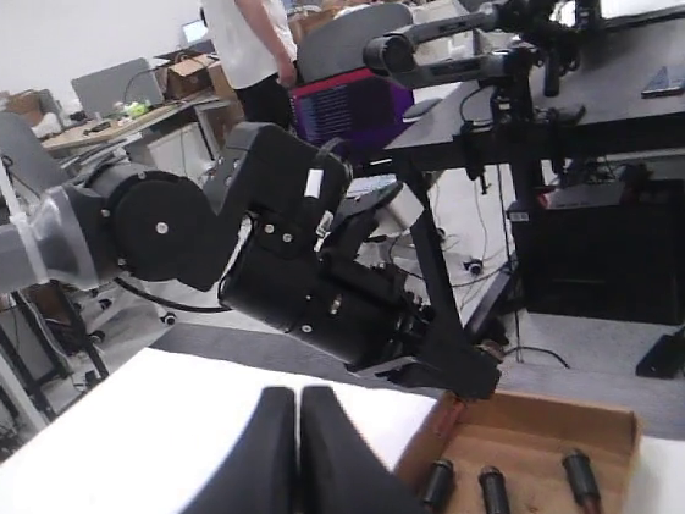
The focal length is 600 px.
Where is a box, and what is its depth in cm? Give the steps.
Location: (187, 76)
Endpoints: (183, 59), (195, 91)
Apparent size = √((195 − 183)² + (91 − 59)²) = 34 px
True size ≈ 21.1 cm
Depth = focal length × true size ÷ apparent size = 600 × 21.1 ÷ 34 = 372.4 cm
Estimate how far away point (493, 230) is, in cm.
233.2
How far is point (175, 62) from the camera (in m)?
3.690
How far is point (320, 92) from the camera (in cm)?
215.0
